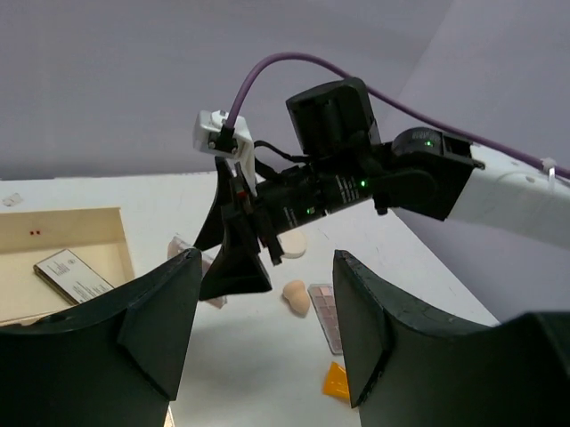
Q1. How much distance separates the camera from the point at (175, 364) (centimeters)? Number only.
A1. 11.3

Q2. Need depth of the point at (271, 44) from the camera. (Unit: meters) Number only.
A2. 0.670

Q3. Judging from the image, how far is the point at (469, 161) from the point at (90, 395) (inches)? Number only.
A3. 11.7

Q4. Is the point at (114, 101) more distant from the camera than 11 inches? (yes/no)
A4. Yes

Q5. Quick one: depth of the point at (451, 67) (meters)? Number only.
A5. 0.827

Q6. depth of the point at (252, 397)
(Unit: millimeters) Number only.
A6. 461

